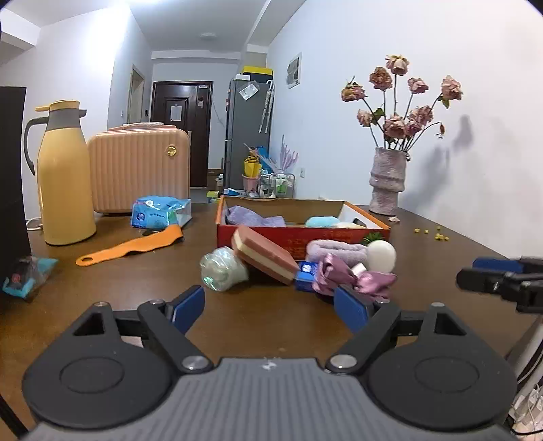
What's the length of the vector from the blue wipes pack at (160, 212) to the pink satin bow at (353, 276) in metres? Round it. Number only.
0.44
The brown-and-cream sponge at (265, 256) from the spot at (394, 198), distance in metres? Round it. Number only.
0.69
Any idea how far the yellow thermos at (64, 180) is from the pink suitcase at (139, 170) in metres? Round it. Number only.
0.23
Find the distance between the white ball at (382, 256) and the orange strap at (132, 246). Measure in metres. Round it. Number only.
0.47
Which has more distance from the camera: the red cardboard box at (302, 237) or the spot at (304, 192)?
spot at (304, 192)
